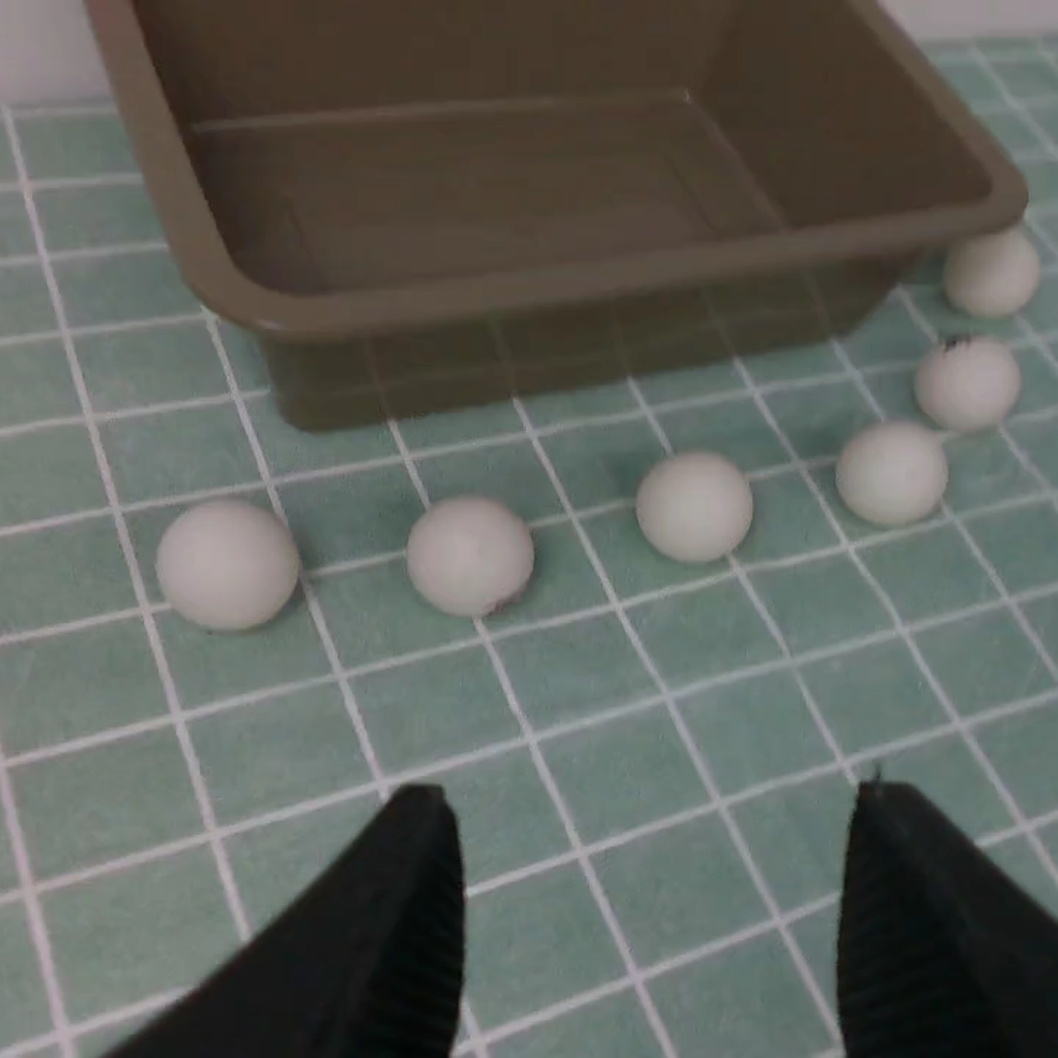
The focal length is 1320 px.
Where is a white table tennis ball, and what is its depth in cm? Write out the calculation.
Location: (228, 567)
Opposite edges: (160, 544), (294, 588)
Span in pixels = sqrt((294 - 160)^2 + (588 - 544)^2) = 141 px
Actual span ≈ 3.9 cm
Depth = focal length * actual span / span in pixels = 1320 * 3.9 / 141 = 36.5 cm
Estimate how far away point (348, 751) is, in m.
0.39
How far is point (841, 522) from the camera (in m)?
0.49
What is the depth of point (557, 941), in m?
0.37
